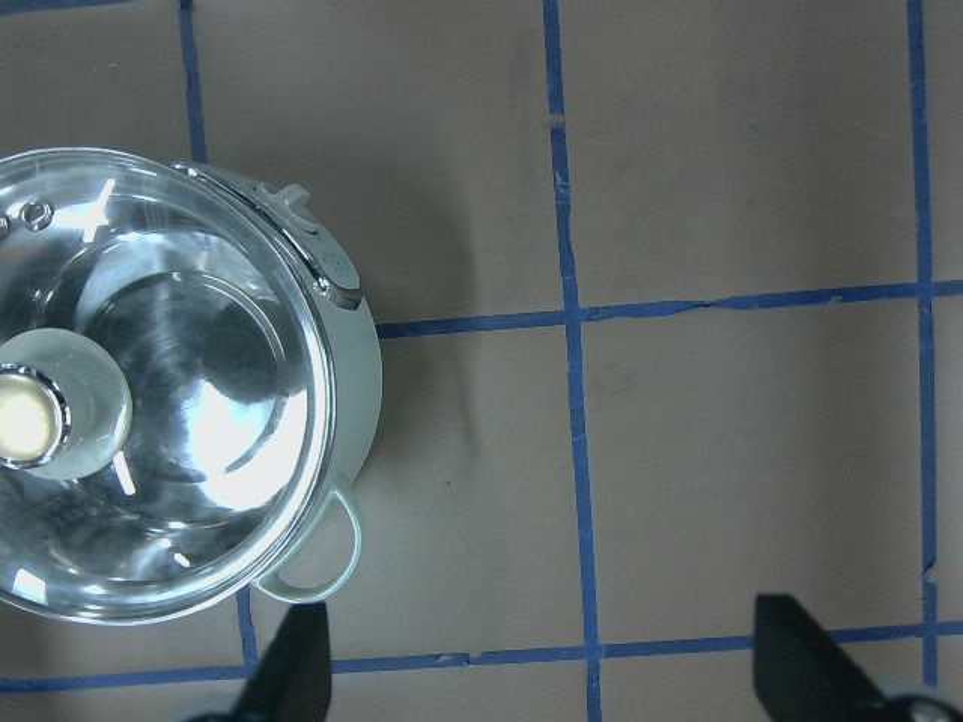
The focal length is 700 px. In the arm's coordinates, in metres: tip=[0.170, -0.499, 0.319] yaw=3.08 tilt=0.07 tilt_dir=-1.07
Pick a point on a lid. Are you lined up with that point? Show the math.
Lid: pixel (128, 254)
Going straight down, the gripper lands at: (522, 431)
Error right in the picture ≈ -0.222 m
Error up in the picture ≈ 0.114 m
Picture right, in the arm's axes = (cos(yaw), sin(yaw)) = (cos(3.08), sin(3.08)) = (-0.998, 0.062)
Picture up, in the arm's axes = (-sin(yaw), cos(yaw)) = (-0.062, -0.998)
Move = error right × picture right + error up × picture up = -0.222 × (-0.998, 0.062) + 0.114 × (-0.062, -0.998) = (0.214, -0.128) m
Target = tip + move = (0.170, -0.499) + (0.214, -0.128) = (0.384, -0.627) m
Distance to move = √(0.214² + (-0.128)²) = 0.249 m
Lined up (within 0.02 m)? 0.249 ≥ 0.02, so no
